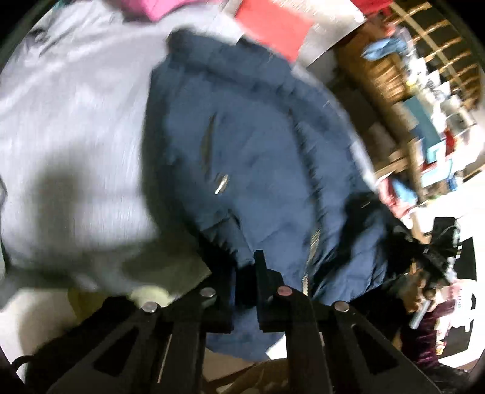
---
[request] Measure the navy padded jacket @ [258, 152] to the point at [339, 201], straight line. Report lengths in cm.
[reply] Around 18.1 cm.
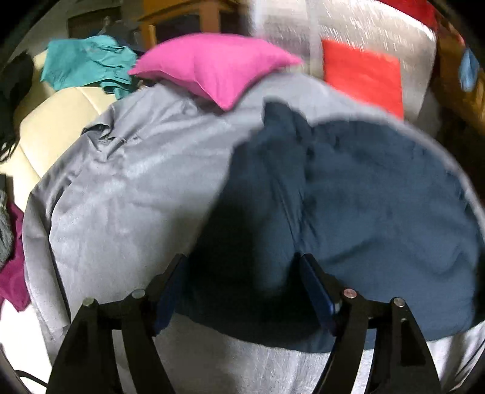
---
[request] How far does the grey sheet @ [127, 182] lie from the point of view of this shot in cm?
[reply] Maybe 25.9 cm.
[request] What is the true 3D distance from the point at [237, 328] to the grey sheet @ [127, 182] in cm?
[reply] Roughly 27.0 cm in a straight line.
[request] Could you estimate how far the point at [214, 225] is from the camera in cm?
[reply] Maybe 13.4 cm.
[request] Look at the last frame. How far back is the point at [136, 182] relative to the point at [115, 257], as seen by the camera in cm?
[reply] The point at [136, 182] sits 7.8 cm further back.
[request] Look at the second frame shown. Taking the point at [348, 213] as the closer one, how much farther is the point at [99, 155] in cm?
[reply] I'd say 19.6 cm.
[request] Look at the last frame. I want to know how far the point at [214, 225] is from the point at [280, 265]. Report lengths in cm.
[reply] About 5.5 cm, straight-line.
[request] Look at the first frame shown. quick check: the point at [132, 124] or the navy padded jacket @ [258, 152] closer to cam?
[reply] The point at [132, 124] is closest.
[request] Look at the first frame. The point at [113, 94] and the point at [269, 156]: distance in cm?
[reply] 21.5 cm
